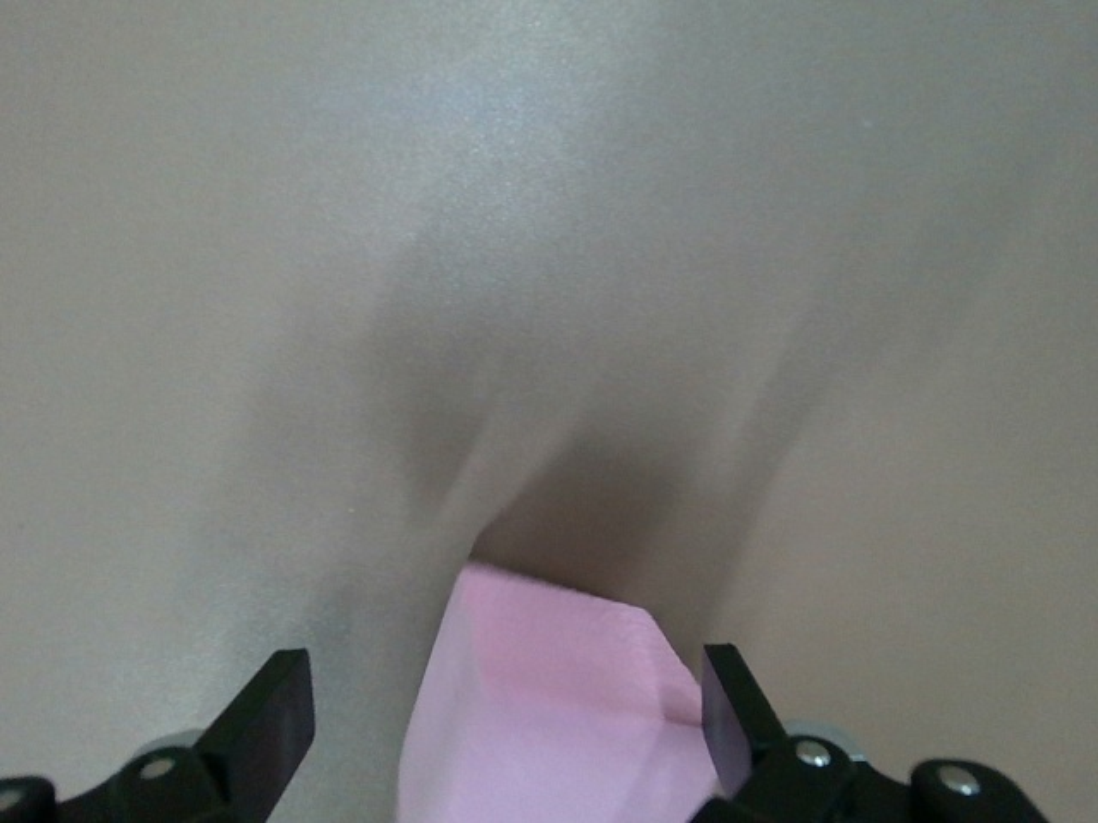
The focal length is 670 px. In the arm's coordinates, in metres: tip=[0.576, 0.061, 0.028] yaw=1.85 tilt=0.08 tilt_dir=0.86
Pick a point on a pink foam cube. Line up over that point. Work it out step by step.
Pink foam cube: pixel (549, 710)
Spot straight below the gripper: (509, 655)
Error right in the picture: about 0.008 m
Error up in the picture: about 0.007 m, ignoring height (the point only appears below the landing spot because of the viewpoint)
Picture right, in the arm's axes = (cos(yaw), sin(yaw)) = (cos(1.85), sin(1.85)) = (-0.276, 0.961)
Picture up, in the arm's axes = (-sin(yaw), cos(yaw)) = (-0.961, -0.276)
Move = error right * picture right + error up * picture up = 0.008 * (-0.276, 0.961) + 0.007 * (-0.961, -0.276) = (-0.009, 0.006) m
Target = tip + move = (0.576, 0.061) + (-0.009, 0.006) = (0.567, 0.067) m
Length of the move = sqrt((-0.009)^2 + 0.006^2) = 0.011 m
Lined up to begin with (within 0.02 m)? 0.011 < 0.02, so yes
